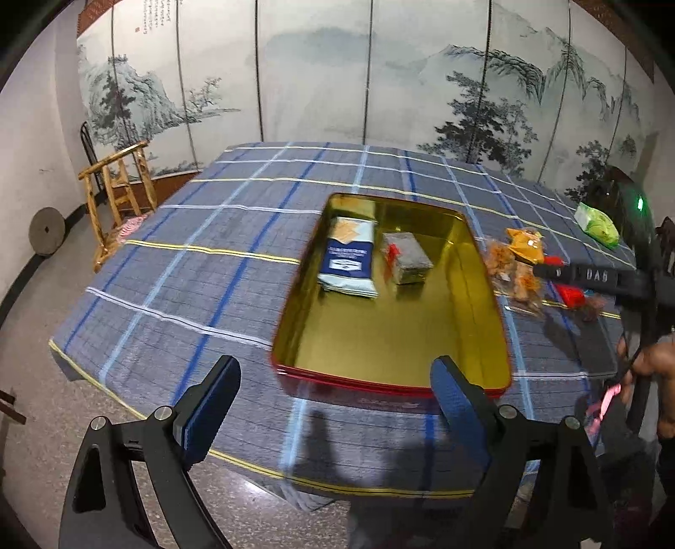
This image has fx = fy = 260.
Q1. Of the two ends of the x-interval covering the orange packet @ (525, 245) and the painted folding screen, which, right or left, is set by the painted folding screen?
a) right b) left
A1. b) left

Q2. Always grabbing the rightmost remaining item in view, which of the blue-and-white cracker pack or the orange packet @ (525, 245) gets picked second?
a) the orange packet b) the blue-and-white cracker pack
A2. b) the blue-and-white cracker pack

Q3. If the painted folding screen and the blue-and-white cracker pack were lined up directly in front of the lens without changing how far each is from it, which would be at least partly hidden, the blue-and-white cracker pack or the painted folding screen?
a) the painted folding screen b) the blue-and-white cracker pack
A3. a) the painted folding screen

Q4. Were both items moved onto the same ray from the camera without changing their distances, which would be the occluded one, the painted folding screen or the blue-and-white cracker pack?
a) the painted folding screen b) the blue-and-white cracker pack
A4. a) the painted folding screen

